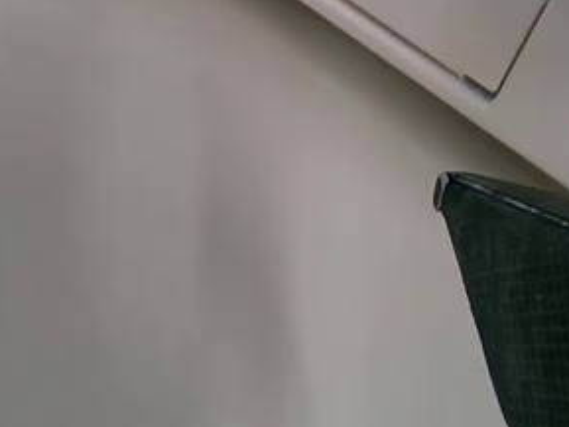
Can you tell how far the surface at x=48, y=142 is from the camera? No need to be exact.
Roughly 22 centimetres
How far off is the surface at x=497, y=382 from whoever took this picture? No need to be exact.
Roughly 10 centimetres
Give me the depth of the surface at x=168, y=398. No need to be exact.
Roughly 17 centimetres
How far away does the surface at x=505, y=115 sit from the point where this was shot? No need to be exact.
Roughly 21 centimetres
